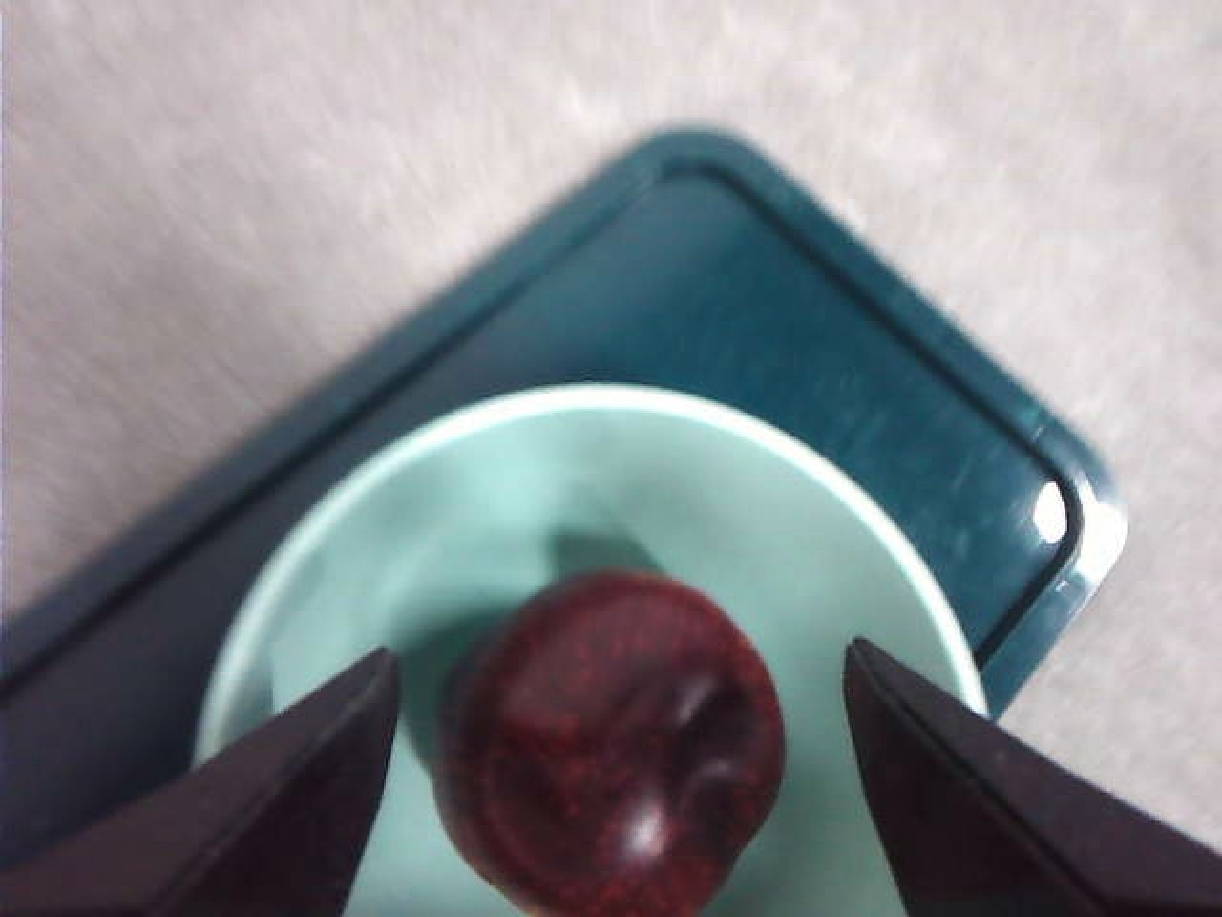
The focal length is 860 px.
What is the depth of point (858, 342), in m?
0.229
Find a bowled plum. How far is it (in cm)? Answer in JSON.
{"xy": [611, 742], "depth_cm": 13.4}
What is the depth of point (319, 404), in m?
0.201
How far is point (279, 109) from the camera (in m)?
0.230
